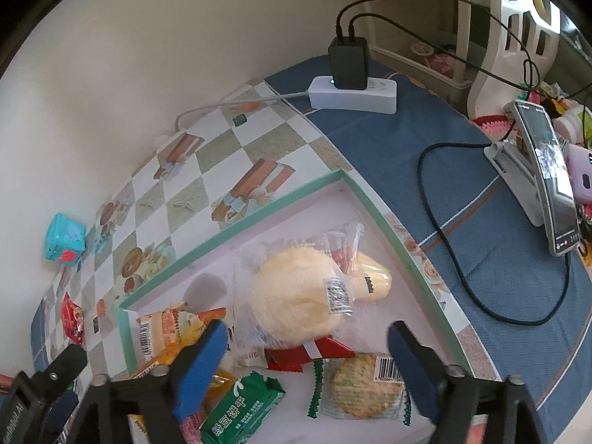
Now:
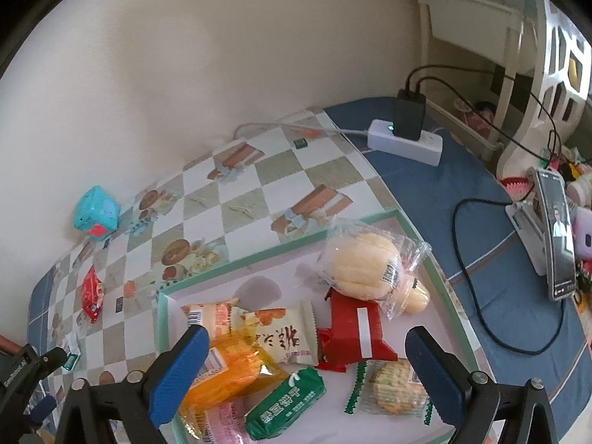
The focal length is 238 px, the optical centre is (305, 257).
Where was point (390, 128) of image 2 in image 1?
[332, 82]
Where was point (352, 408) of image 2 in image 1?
[315, 412]
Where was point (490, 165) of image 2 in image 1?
[459, 106]
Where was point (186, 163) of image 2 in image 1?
[134, 167]
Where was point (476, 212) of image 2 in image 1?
[447, 159]
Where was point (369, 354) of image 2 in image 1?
[318, 354]
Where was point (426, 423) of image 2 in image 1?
[406, 423]
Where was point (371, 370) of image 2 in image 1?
[329, 369]
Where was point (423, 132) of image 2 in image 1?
[372, 79]
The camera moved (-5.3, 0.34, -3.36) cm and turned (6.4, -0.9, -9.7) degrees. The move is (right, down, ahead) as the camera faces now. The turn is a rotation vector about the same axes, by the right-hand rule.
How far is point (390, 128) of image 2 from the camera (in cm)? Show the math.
Match in image 1: (332, 82)
Lens distortion: too large to triangulate
Depth: about 30.7 cm
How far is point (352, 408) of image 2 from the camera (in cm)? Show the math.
Match in image 1: (315, 412)
Lens distortion: too large to triangulate
Depth: about 17.6 cm
